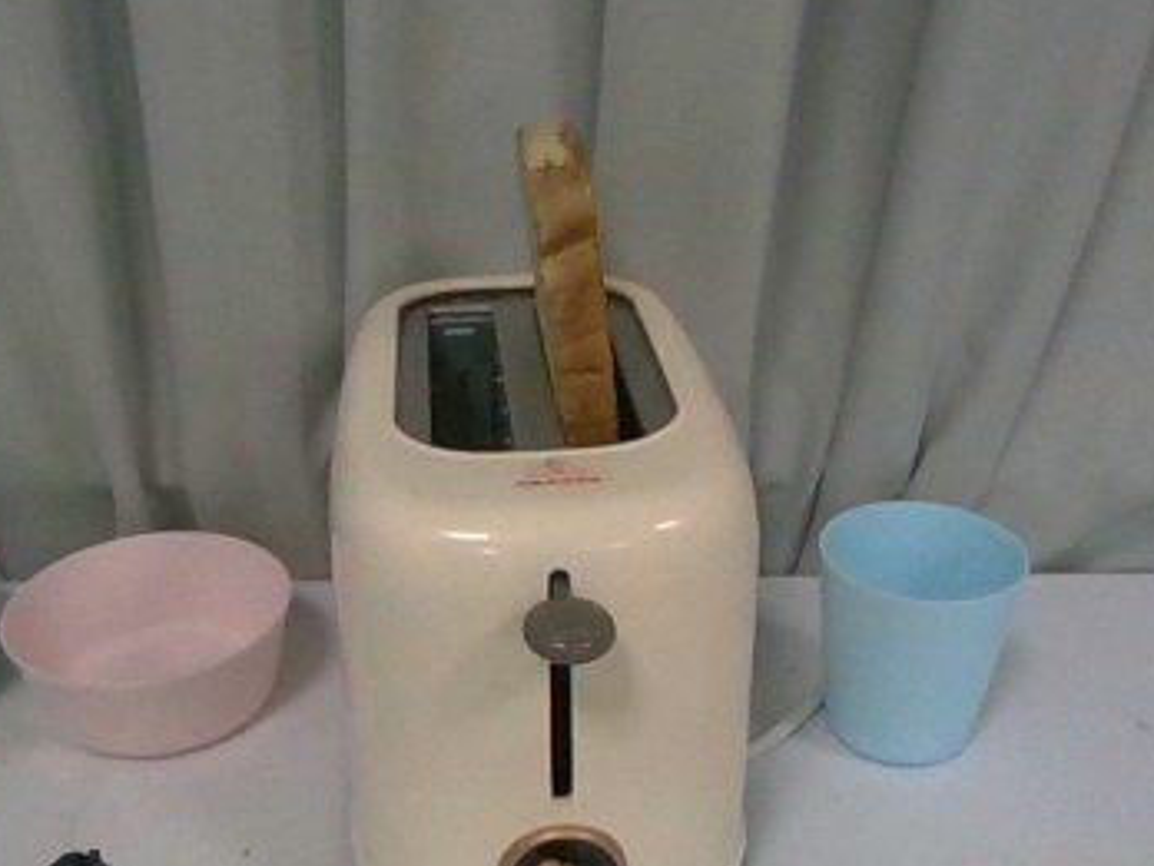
Not the length, the width: how wide is the light blue cup, in millimetres? Digits only.
=> 65
What is the real-world size of the light blue cup at its longest, in millimetres? Digits only.
=> 102
Camera-wise, the cream toaster or the light blue cup, which is closer?
=> cream toaster
